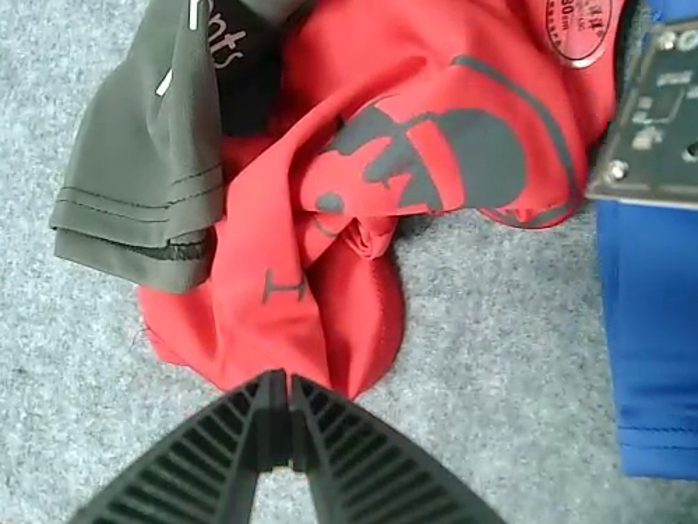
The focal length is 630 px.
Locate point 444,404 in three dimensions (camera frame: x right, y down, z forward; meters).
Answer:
(0.037, 0.055, 0.244)

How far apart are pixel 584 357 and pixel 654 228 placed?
0.050 metres

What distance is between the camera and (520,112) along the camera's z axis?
20.0cm

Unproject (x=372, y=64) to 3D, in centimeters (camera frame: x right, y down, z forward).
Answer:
(0.8, -7.2, 23.5)

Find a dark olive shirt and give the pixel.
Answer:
(162, 153)

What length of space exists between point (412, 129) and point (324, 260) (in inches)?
2.66

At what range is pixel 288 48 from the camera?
0.841 feet

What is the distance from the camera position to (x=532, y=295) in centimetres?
23.8

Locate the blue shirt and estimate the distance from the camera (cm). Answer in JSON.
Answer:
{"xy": [691, 348], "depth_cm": 20.8}

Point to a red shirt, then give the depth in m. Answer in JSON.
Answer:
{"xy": [412, 180], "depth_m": 0.198}

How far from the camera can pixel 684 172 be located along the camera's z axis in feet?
0.392

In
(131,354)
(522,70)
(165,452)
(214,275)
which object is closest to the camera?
(165,452)

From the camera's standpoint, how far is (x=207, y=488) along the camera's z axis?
0.093 metres

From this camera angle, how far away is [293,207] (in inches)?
8.45

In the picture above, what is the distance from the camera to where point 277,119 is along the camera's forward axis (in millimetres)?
275

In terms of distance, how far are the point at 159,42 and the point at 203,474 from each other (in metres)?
0.221

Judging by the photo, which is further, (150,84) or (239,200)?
(150,84)

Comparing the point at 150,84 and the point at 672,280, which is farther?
the point at 150,84

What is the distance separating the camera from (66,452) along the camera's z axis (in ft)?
0.996

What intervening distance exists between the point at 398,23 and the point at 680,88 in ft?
0.387
